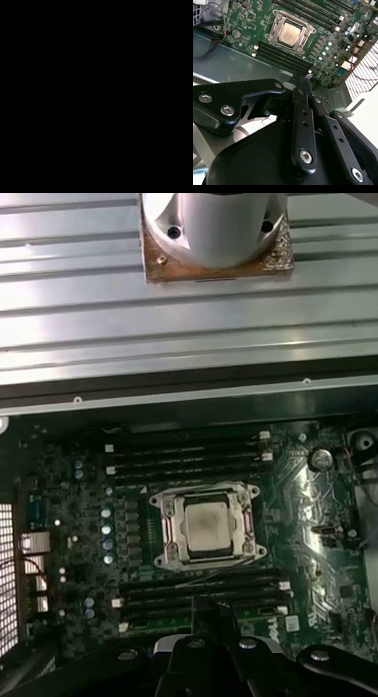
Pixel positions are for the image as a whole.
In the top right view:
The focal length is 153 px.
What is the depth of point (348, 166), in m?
0.066
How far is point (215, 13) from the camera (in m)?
0.355
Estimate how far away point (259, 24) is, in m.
0.343
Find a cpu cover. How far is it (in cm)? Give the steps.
Location: (276, 24)
Edges: (282, 47), (296, 17)
Size in pixels = sqrt((296 - 282)^2 + (47 - 17)^2) = 33 px
Actual size: about 7.3 cm
Distance from the camera = focal length * actual size / size in pixels = 153 * 7.3 / 33 = 33.8 cm
